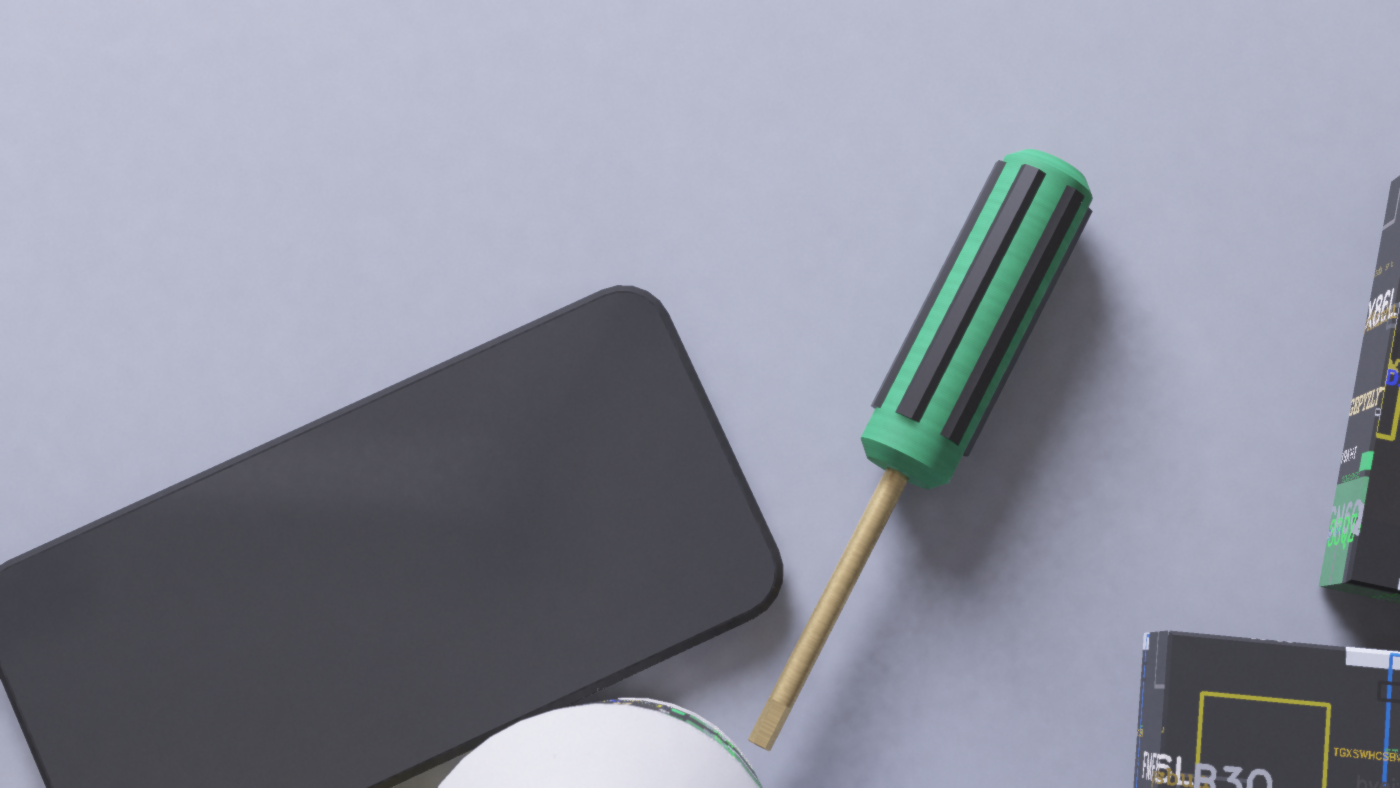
[INFO] viewer distance to the screwdriver near (951, 367) (cm): 47.1
[INFO] camera-to-pixel (240, 746) distance (cm): 47.6
[INFO] distance between pixel (639, 499) and the screwdriver near (951, 367) (cm): 7.1
[INFO] pixel (259, 216) depth estimate (cm): 49.8
[INFO] depth of pixel (1219, 531) (cm): 48.8
